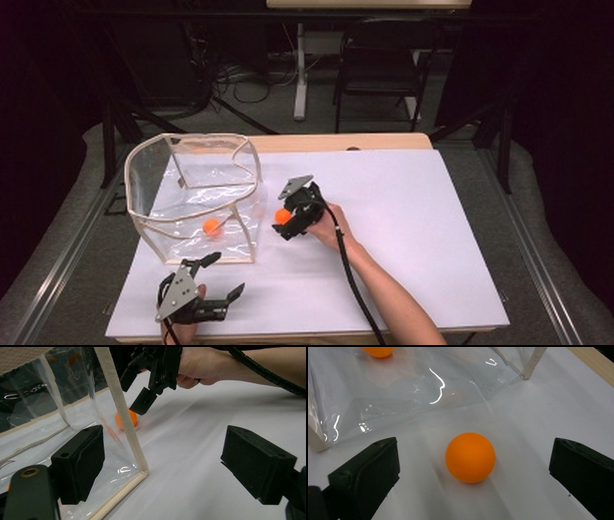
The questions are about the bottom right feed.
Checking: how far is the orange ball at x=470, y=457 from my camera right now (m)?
I'd say 0.112 m.

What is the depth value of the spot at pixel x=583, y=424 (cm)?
It's about 17.8 cm away.

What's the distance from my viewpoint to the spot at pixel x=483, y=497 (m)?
About 0.130 m from the camera.

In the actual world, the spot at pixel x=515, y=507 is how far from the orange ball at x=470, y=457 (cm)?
It's about 6.1 cm.

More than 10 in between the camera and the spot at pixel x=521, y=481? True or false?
False

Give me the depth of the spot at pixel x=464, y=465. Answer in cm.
It's 11.3 cm away.

